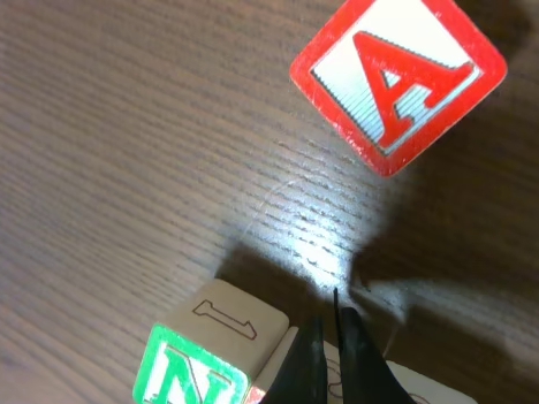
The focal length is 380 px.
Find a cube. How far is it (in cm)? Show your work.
Location: (213, 341)
Opposite edges: (155, 325), (250, 382)
Size in pixels = sqrt((250 - 155)^2 + (382 - 325)^2) = 111 px
Real size: about 2.9 cm
Distance = focal length * real size / size in pixels = 380 * 2.9 / 111 = 9.9 cm
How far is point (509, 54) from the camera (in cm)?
8.9
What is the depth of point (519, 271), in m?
0.10
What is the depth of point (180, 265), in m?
0.13
